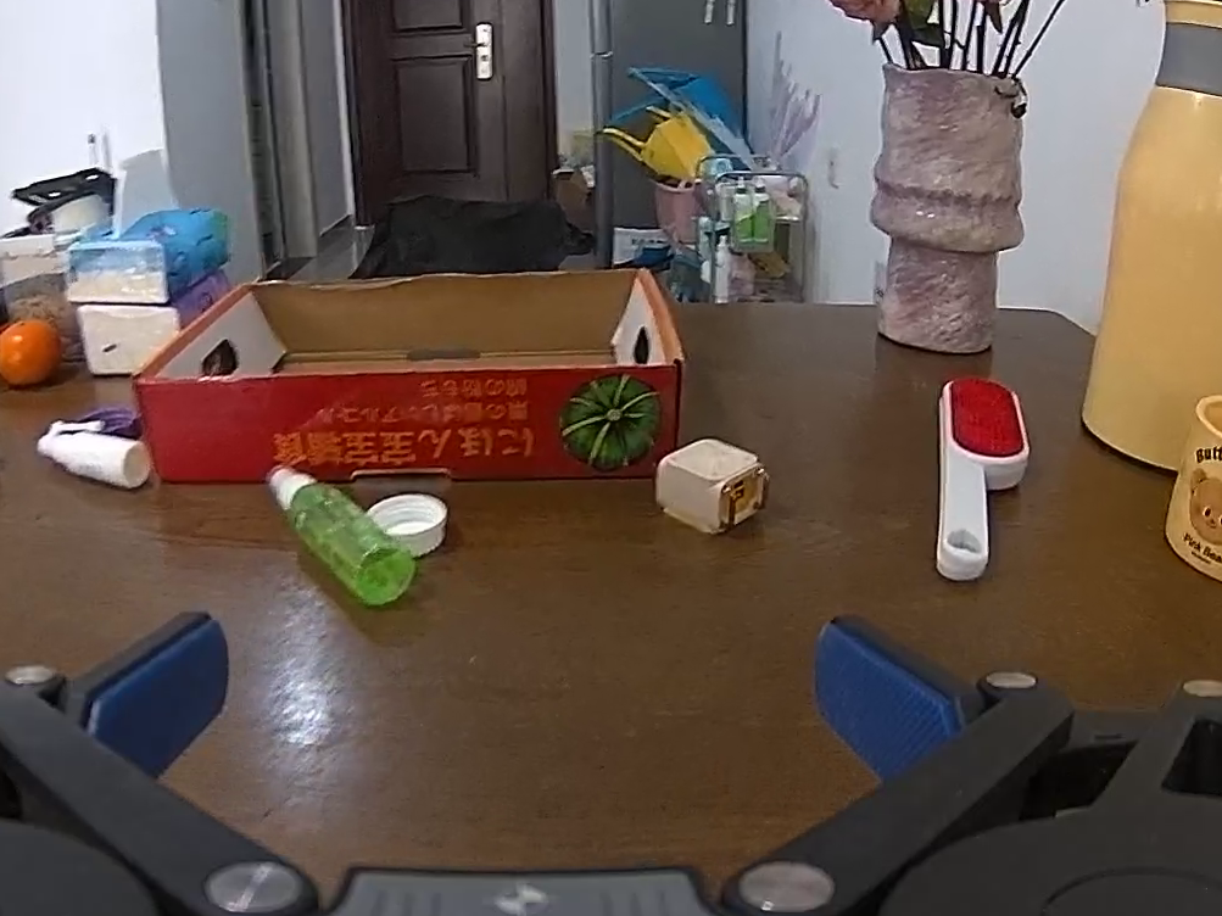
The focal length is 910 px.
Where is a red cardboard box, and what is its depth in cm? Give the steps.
Location: (470, 378)
Opposite edges: (135, 380), (681, 373)
Size in the image = sqrt((681 - 135)**2 + (380 - 373)**2) = 546 px
Actual size ~ 32.6 cm
Distance = focal length * actual size / size in the image = 910 * 32.6 / 546 = 54.3 cm
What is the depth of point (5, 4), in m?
2.63
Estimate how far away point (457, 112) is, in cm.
491.1
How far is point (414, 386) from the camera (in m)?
0.51
